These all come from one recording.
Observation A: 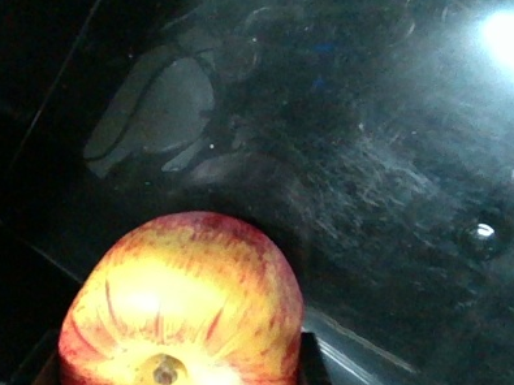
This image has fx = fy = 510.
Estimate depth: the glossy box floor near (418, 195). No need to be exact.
around 17 cm
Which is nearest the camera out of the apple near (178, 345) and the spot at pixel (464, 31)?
the apple near (178, 345)
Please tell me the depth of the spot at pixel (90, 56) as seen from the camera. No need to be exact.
around 17 cm
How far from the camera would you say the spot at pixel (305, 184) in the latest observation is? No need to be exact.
around 17 cm
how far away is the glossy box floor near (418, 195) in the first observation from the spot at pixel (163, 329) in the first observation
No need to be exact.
around 9 cm
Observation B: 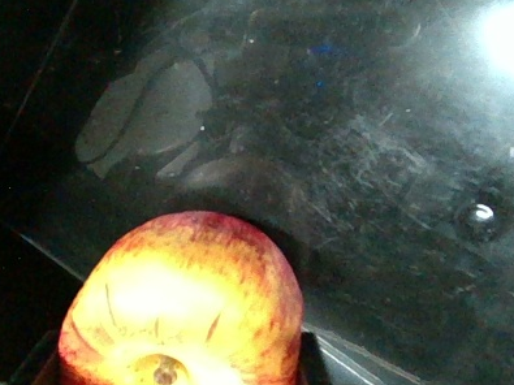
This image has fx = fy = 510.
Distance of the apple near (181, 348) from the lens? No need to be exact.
around 12 cm
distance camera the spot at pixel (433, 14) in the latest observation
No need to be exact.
around 15 cm
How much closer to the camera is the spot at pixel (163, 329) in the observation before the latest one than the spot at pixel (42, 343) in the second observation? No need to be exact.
3 cm
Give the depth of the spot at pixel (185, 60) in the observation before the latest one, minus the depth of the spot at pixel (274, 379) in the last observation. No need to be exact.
4 cm
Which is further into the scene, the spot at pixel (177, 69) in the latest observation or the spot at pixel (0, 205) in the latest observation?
the spot at pixel (0, 205) in the latest observation
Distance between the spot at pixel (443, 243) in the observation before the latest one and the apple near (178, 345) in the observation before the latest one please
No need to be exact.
around 10 cm
